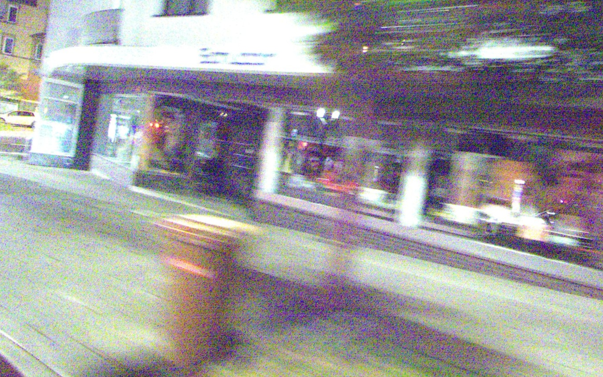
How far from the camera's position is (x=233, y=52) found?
8604mm

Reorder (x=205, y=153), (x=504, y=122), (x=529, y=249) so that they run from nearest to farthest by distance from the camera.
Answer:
(x=504, y=122)
(x=529, y=249)
(x=205, y=153)

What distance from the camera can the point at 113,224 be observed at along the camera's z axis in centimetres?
744

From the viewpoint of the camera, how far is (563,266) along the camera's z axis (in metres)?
6.12

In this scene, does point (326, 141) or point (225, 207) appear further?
point (326, 141)

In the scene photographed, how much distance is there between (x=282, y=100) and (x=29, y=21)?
46.3 meters

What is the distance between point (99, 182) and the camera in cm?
1364

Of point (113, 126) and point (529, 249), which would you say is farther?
point (113, 126)

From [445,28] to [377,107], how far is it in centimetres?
84

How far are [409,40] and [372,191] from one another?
22.2ft

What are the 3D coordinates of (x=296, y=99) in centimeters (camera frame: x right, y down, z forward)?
(-9, -181, 924)

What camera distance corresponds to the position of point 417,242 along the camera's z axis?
7478 mm

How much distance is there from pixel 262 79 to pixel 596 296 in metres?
7.12

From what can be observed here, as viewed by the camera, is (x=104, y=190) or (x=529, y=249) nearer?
(x=529, y=249)

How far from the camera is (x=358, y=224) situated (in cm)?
437

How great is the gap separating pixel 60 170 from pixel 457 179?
539 inches

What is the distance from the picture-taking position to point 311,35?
2622mm

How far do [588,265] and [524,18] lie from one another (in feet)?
20.0

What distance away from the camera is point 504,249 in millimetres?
6644

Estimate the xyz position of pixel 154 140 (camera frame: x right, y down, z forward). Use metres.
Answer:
(-4.07, -1.30, 12.76)

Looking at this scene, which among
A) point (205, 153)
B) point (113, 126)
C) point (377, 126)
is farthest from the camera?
point (205, 153)

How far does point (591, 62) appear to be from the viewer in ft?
5.43

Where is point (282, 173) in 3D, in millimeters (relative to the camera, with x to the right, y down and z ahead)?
(-418, -353, 10417)
